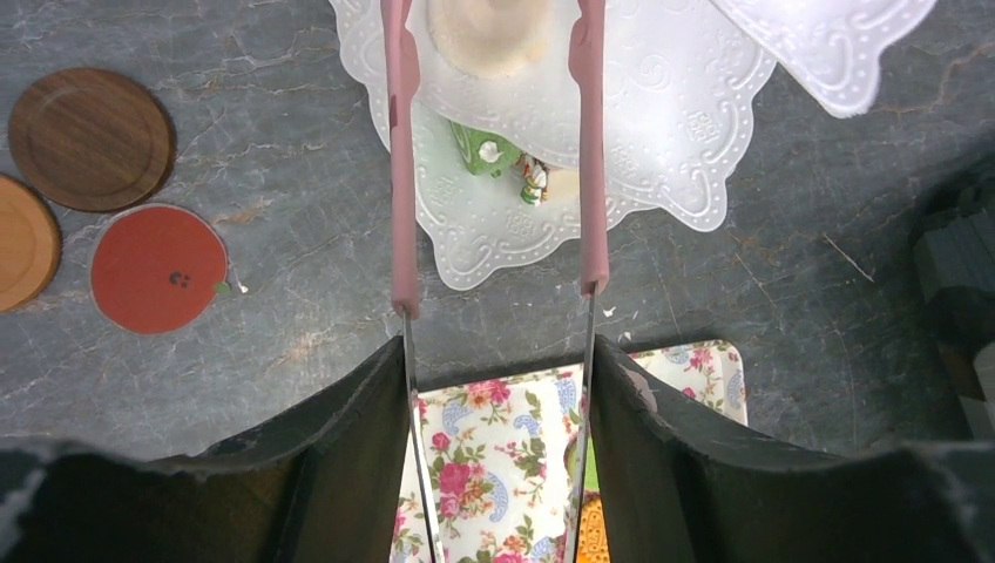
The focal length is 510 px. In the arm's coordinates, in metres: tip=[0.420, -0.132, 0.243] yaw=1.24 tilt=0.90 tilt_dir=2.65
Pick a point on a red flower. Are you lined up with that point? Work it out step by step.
Red flower: at (440, 440)
Going straight down, the gripper lands at: (440, 307)
Error right in the image ≈ 0.000 m
Error up in the image ≈ -0.098 m
Image right, in the arm's axes = (cos(yaw), sin(yaw)) = (cos(1.24), sin(1.24)) = (0.325, 0.946)
Image up, in the arm's axes = (-sin(yaw), cos(yaw)) = (-0.946, 0.325)
Move = error right * image right + error up * image up = 0.000 * (0.325, 0.946) + (-0.098) * (-0.946, 0.325) = (0.093, -0.032) m
Target = tip + move = (0.420, -0.132) + (0.093, -0.032) = (0.513, -0.164) m
Distance to move = sqrt(0.093^2 + (-0.032)^2) = 0.098 m
Lined up (within 0.02 m)? 0.098 >= 0.02, so no
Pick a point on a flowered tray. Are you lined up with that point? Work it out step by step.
Flowered tray: at (499, 422)
Going straight down, the gripper lands at: (440, 307)
Error right in the image ≈ 0.044 m
Error up in the image ≈ -0.088 m
Image right, in the arm's axes = (cos(yaw), sin(yaw)) = (cos(1.24), sin(1.24)) = (0.325, 0.946)
Image up, in the arm's axes = (-sin(yaw), cos(yaw)) = (-0.946, 0.325)
Move = error right * image right + error up * image up = 0.044 * (0.325, 0.946) + (-0.088) * (-0.946, 0.325) = (0.098, 0.013) m
Target = tip + move = (0.420, -0.132) + (0.098, 0.013) = (0.518, -0.119) m
Distance to move = sqrt(0.098^2 + 0.013^2) = 0.099 m
Lined up (within 0.02 m)? 0.099 >= 0.02, so no
